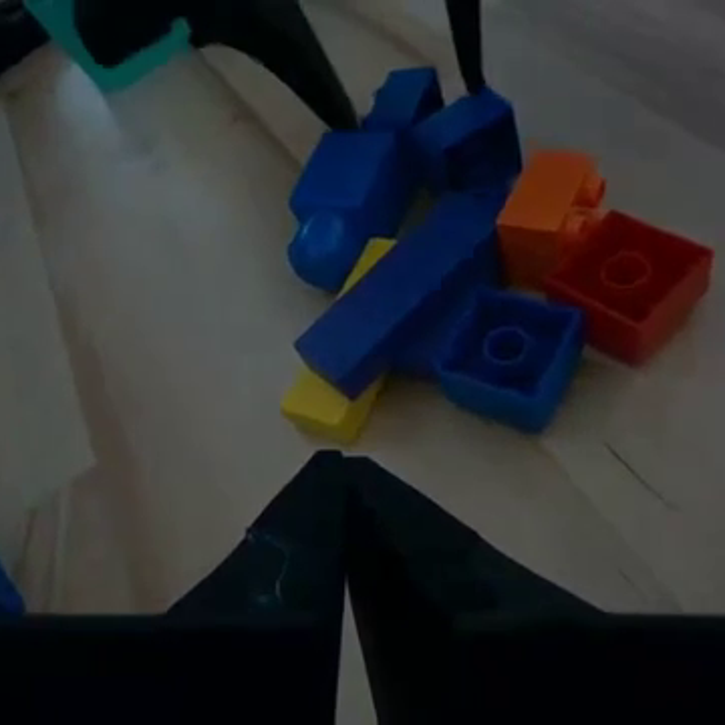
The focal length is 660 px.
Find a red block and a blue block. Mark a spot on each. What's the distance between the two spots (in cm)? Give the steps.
Red block: at (635, 274), depth ≈ 19.0 cm
Blue block: at (510, 355), depth ≈ 19.4 cm
Offset across the image ≈ 4.2 cm
Depth offset = 19.4 - 19.0 = 0.4 cm
Total distance = sqrt(offset across the image^2 + depth offset^2) = sqrt(4.2^2 + 0.4^2) = 4.2 cm
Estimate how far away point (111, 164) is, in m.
0.38
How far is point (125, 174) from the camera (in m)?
0.36
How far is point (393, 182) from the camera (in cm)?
24.7
